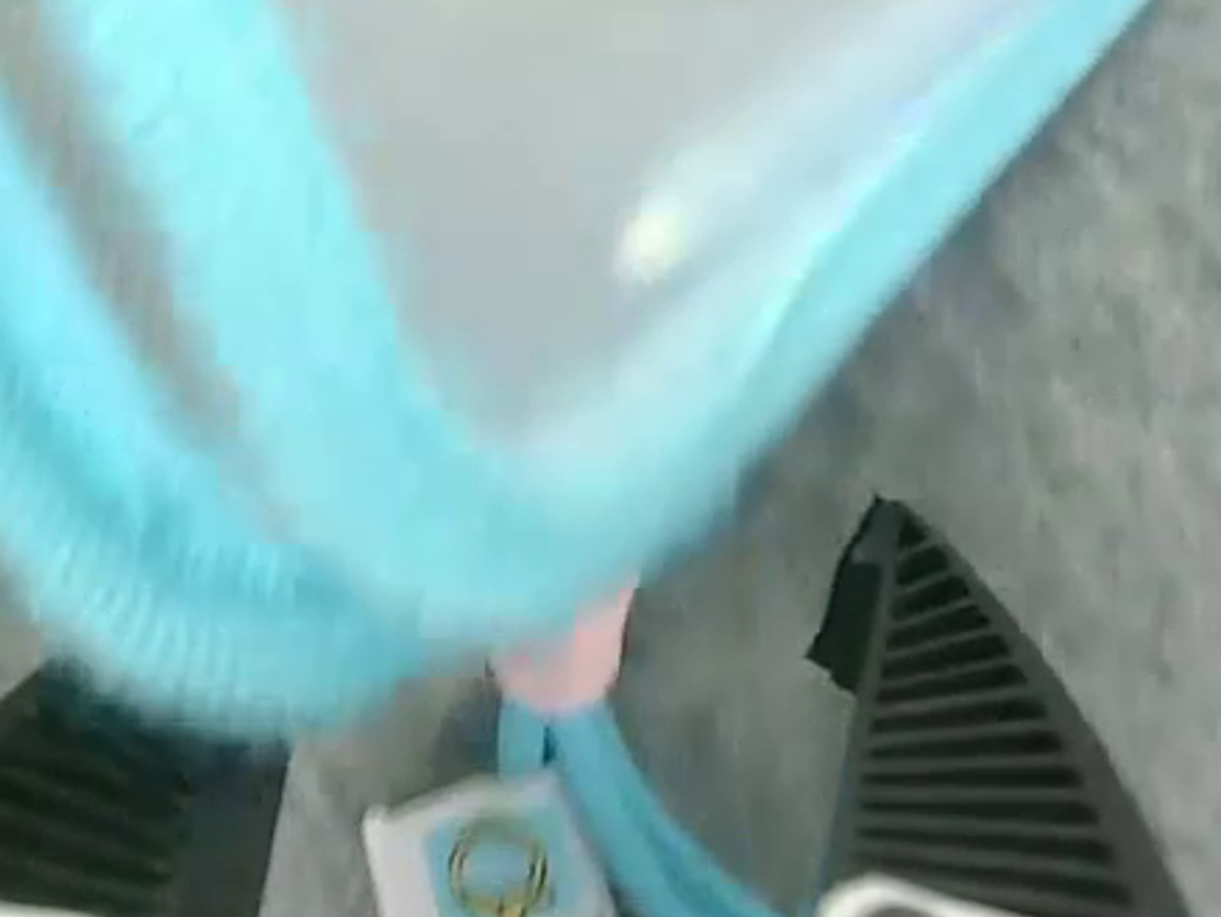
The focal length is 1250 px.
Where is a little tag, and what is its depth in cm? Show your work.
Pixel: (497, 879)
Edges: (380, 915), (599, 874)
Apparent span = sqrt((599 - 380)^2 + (915 - 874)^2) = 223 px
Actual span ≈ 2.9 cm
Distance = focal length * actual span / apparent span = 1250 * 2.9 / 223 = 16.3 cm
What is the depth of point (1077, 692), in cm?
18.6
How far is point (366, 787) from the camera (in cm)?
16.2
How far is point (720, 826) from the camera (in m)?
0.171
